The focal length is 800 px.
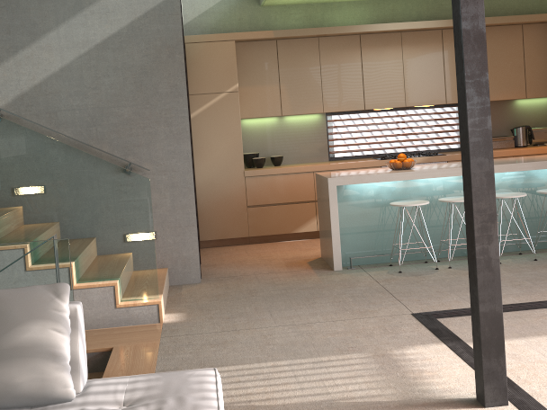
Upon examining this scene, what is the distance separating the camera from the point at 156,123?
24.4ft

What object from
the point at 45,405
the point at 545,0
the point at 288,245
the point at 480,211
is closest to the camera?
the point at 45,405

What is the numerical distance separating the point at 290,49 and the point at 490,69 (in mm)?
2572

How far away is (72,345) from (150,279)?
2.71 meters

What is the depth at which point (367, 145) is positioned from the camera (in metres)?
10.5

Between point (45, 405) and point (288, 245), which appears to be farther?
point (288, 245)

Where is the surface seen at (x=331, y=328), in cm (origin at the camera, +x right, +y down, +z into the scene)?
(41, 87, 570)

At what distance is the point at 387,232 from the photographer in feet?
26.0

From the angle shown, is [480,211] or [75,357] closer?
[75,357]

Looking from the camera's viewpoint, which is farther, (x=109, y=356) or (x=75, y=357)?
(x=109, y=356)

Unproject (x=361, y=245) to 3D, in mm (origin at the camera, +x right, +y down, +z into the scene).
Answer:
(867, 400, 7912)

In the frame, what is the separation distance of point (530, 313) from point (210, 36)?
524 centimetres

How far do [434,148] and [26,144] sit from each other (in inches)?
240

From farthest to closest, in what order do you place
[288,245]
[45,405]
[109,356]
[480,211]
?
[288,245] → [109,356] → [480,211] → [45,405]

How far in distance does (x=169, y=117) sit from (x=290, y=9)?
3.34m

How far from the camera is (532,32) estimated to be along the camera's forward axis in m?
10.0

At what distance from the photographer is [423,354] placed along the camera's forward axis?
4962 millimetres

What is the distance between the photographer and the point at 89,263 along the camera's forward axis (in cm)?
618

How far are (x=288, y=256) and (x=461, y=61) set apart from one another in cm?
503

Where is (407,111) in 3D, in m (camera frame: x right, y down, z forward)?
(1.77, -1.25, 10.51)

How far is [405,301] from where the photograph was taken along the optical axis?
632 cm

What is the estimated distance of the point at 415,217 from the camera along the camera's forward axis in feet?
24.5

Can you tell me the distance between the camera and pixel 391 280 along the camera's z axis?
23.3ft
